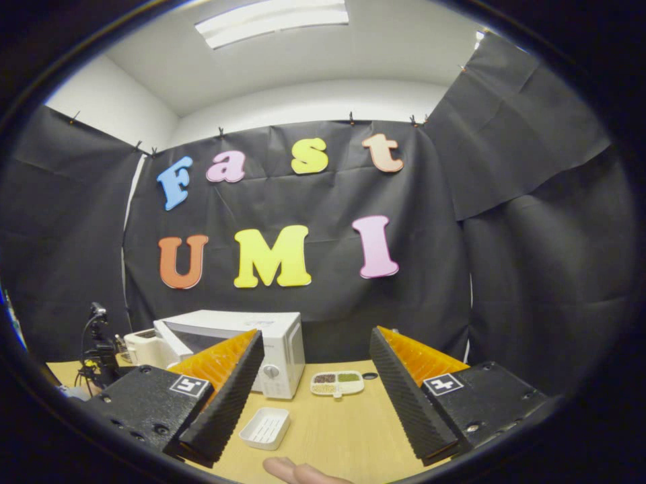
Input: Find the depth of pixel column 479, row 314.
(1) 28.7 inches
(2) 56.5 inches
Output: (1)
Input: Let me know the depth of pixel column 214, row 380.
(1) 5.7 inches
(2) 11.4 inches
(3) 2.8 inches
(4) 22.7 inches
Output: (3)
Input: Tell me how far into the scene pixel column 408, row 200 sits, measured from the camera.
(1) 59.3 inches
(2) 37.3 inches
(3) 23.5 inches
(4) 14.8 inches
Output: (2)
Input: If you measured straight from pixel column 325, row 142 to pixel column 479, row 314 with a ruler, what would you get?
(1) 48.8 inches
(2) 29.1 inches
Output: (1)
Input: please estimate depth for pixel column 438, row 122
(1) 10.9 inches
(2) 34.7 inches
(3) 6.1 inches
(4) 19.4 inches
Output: (2)
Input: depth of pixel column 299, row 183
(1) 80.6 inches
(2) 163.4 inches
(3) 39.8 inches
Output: (3)
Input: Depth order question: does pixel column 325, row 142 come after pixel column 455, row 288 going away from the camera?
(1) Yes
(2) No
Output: (1)
